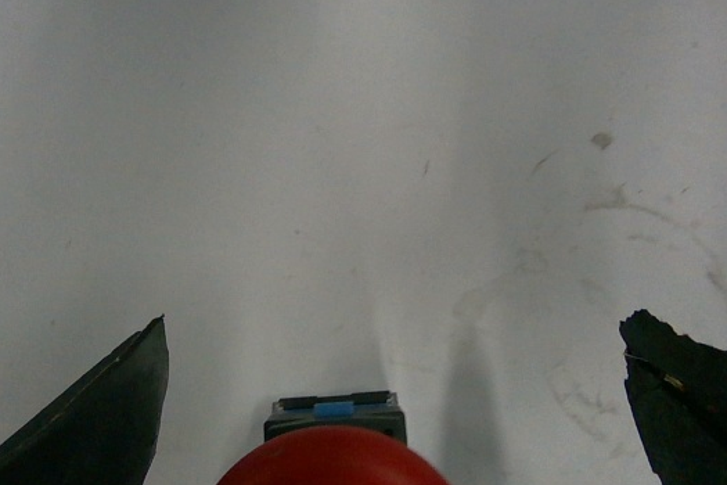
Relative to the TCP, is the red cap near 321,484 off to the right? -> no
